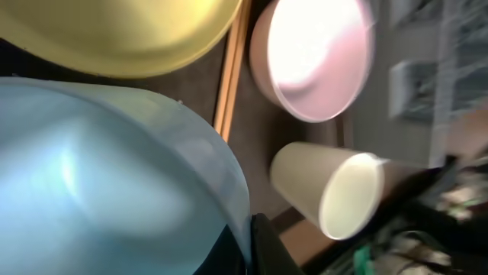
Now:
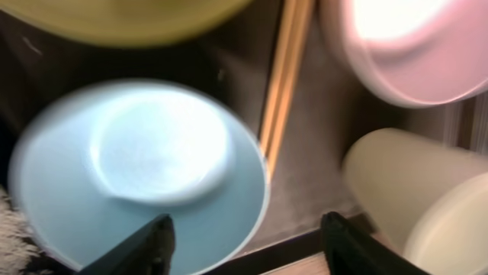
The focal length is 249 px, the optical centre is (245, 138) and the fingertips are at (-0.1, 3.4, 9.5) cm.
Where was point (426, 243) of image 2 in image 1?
[324, 208]
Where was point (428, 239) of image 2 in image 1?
[325, 205]
